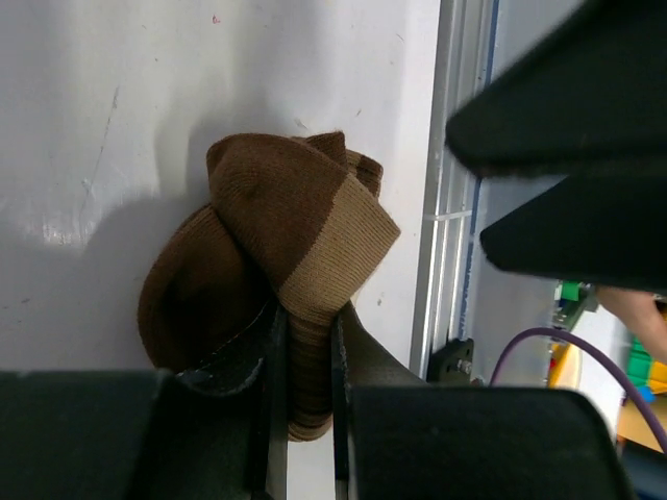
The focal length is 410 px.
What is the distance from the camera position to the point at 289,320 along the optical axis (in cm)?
11.8

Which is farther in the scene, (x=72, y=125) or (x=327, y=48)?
(x=327, y=48)

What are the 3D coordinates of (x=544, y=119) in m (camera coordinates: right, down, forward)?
(0.037, -0.023, 0.071)

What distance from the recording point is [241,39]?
5.34 inches

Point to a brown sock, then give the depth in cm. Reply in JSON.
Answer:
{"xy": [281, 240], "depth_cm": 11.5}

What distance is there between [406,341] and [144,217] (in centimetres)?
20.0

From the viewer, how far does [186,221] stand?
12.2 cm

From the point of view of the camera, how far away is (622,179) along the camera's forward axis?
11.2cm

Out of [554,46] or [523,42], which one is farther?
[523,42]

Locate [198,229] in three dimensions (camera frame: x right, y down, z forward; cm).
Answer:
(-3.7, -0.6, 11.4)

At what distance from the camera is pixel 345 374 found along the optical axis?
77 millimetres

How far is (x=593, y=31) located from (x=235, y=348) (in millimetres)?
94

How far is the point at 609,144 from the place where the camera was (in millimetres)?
64

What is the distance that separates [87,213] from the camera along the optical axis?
10.7cm

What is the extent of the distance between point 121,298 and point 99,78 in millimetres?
60

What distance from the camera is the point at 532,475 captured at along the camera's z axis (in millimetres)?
29
